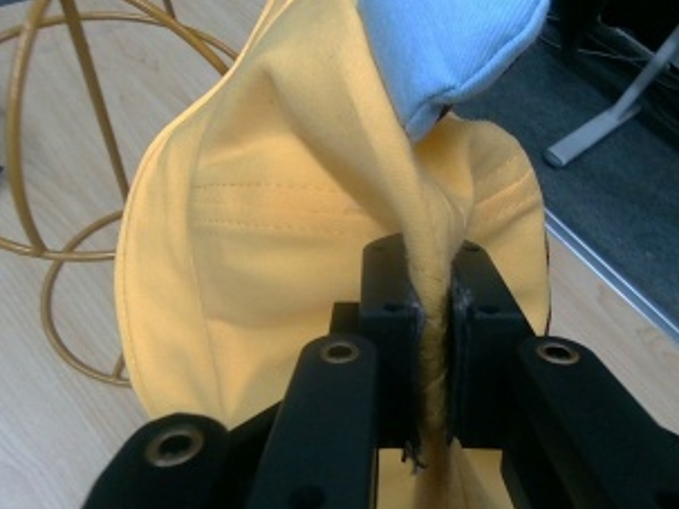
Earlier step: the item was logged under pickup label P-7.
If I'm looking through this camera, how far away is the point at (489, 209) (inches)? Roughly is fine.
About 6 inches.
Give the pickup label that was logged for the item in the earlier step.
The item was logged under pickup label P-7.
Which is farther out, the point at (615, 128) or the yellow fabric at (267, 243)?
The point at (615, 128).
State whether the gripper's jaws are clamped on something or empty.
The jaws are clamped on a fold of yellow fabric.
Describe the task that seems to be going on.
The gripper seems to be picking up or moving a yellow fabric item that looks like a hat.
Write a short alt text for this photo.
Black gripper holding a yellow fabric hat
